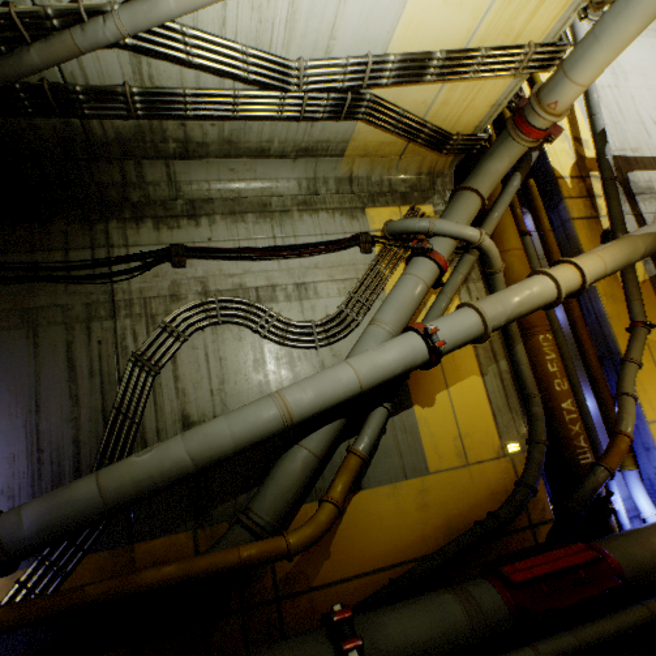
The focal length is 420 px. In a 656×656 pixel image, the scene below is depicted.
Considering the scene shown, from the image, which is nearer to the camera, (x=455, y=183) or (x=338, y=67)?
(x=338, y=67)

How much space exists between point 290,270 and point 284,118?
6.99 feet

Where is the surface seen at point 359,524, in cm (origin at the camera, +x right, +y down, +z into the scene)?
(42, 274, 570)

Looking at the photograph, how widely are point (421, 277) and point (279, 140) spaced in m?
2.96

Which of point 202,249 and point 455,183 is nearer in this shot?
point 202,249

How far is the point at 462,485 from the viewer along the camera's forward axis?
625cm

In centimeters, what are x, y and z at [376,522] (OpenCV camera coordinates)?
(67, 273, 577)

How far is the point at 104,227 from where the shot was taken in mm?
6089

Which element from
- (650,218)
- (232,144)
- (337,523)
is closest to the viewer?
(337,523)

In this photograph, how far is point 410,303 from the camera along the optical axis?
20.1ft

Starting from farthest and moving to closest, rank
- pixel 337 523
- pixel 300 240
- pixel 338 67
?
pixel 300 240, pixel 337 523, pixel 338 67

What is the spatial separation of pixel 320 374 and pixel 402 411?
1.94 m

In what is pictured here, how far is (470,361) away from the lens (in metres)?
6.94

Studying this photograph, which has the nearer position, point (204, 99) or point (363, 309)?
point (204, 99)

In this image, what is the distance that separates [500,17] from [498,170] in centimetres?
232

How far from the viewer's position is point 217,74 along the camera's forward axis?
5.08 meters

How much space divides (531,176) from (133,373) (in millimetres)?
8230

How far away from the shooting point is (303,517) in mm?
5549

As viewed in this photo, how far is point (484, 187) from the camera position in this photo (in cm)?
715

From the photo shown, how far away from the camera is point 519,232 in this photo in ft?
26.6

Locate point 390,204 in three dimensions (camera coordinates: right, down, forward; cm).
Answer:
(109, -217, 752)

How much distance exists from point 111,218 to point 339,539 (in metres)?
5.66

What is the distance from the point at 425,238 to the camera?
22.4 ft
